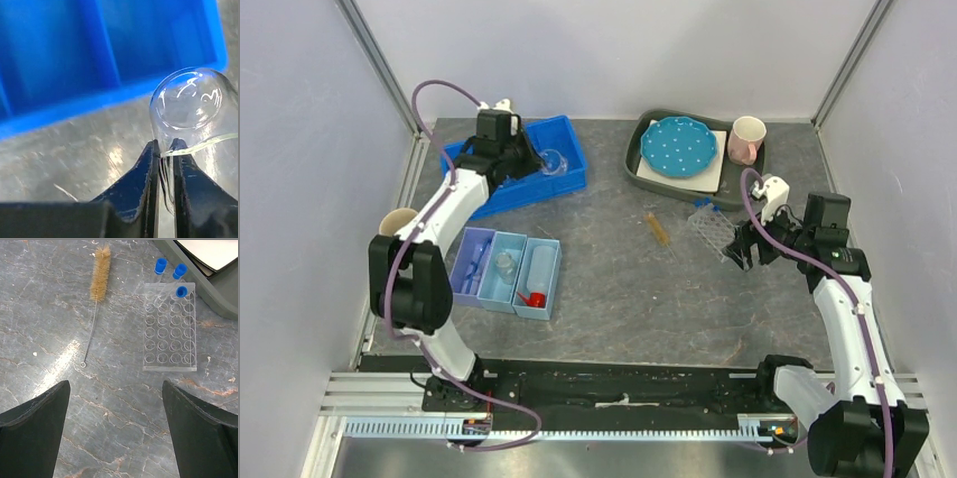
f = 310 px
Going straight from the blue bin located at (96,13) to the spot at (29,121) covers 10.0 cm.
Checking the spot at (29,121) against the blue bin located at (96,13), the farther from the camera turns out to be the blue bin located at (96,13).
Of the two, the spot at (101,28) and the spot at (23,101), the one nearest the camera is the spot at (101,28).
Of the spot at (101,48) and the spot at (100,188), the lower depth value goes to the spot at (101,48).
Seen from the camera, the spot at (36,68) lies at a depth of 28.5 cm.
